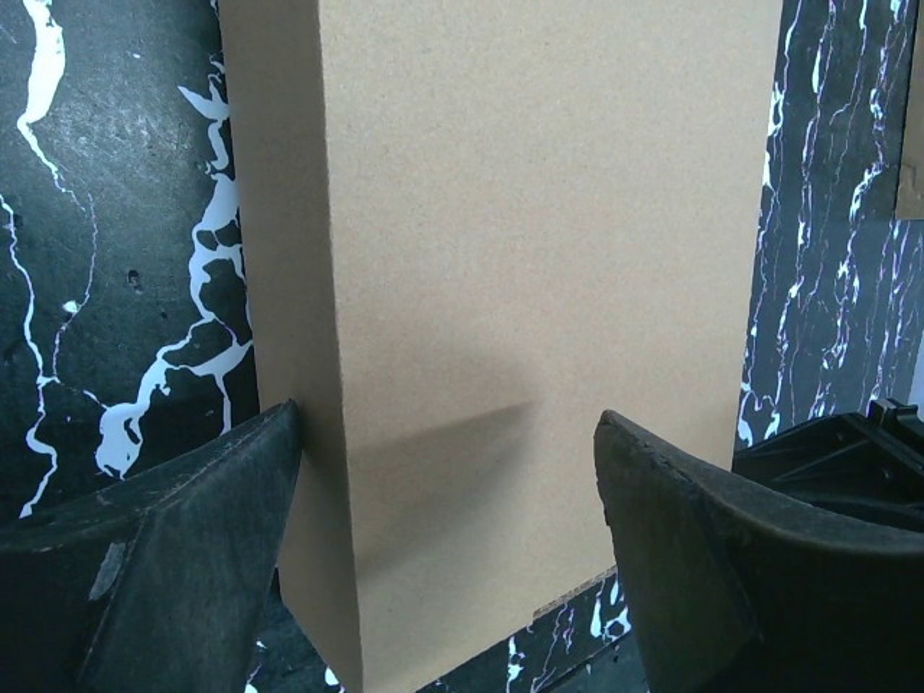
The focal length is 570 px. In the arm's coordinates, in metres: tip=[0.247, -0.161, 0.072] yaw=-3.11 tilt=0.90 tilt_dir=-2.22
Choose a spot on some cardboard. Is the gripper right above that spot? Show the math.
Cardboard: at (501, 195)
Spot straight below the gripper: (444, 421)
Error right in the picture ≈ 0.013 m
Error up in the picture ≈ 0.058 m
Picture right, in the arm's axes = (cos(yaw), sin(yaw)) = (cos(-3.11), sin(-3.11)) = (-1.000, -0.032)
Picture up, in the arm's axes = (-sin(yaw), cos(yaw)) = (0.032, -1.000)
Move = error right × picture right + error up × picture up = 0.013 × (-1.000, -0.032) + 0.058 × (0.032, -1.000) = (-0.011, -0.058) m
Target = tip + move = (0.247, -0.161) + (-0.011, -0.058) = (0.236, -0.219) m
Length of the move = √((-0.011)² + (-0.058)²) = 0.059 m
Lined up (within 0.02 m)? 0.059 ≥ 0.02, so no
